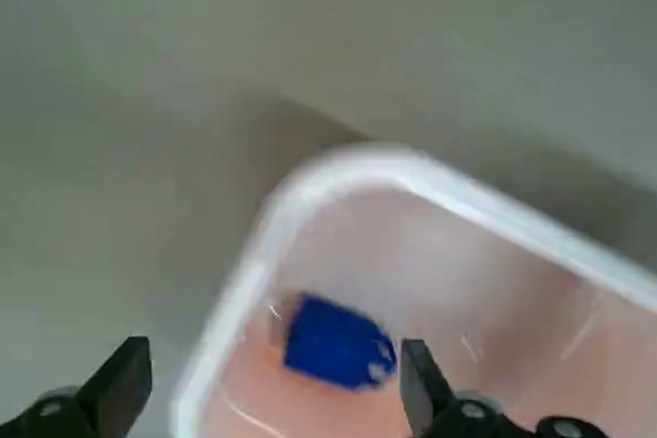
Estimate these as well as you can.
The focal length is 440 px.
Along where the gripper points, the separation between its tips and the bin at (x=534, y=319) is 222 millimetres.
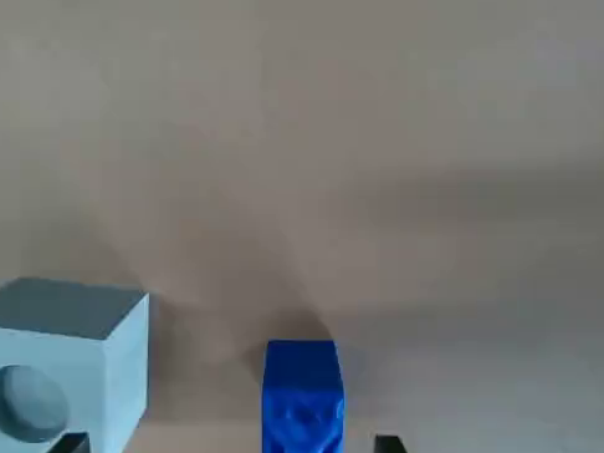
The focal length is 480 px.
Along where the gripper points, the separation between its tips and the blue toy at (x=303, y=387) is 102 millimetres.
